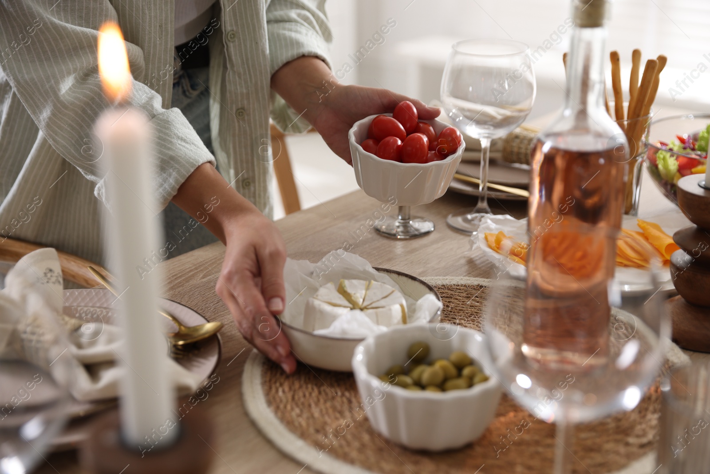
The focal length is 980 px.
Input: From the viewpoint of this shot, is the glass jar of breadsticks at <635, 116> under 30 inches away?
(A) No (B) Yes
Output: A
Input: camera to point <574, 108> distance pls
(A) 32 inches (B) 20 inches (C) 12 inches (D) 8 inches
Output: A
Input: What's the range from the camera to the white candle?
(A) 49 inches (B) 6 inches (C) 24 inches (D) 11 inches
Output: C
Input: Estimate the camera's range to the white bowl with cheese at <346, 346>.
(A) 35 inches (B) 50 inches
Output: A
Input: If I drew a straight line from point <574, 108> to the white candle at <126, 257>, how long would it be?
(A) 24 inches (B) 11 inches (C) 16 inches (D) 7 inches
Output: C
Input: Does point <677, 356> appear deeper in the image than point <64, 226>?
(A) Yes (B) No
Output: B
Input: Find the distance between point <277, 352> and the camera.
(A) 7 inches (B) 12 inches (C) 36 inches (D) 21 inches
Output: C
